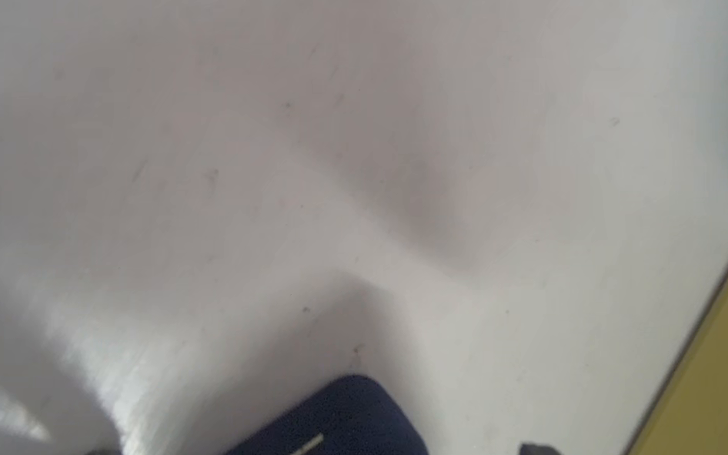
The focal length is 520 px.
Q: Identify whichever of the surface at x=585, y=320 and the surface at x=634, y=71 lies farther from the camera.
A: The surface at x=585, y=320
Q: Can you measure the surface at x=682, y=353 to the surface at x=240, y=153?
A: 17.3 cm
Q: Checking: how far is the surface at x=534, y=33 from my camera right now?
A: 10.9 cm
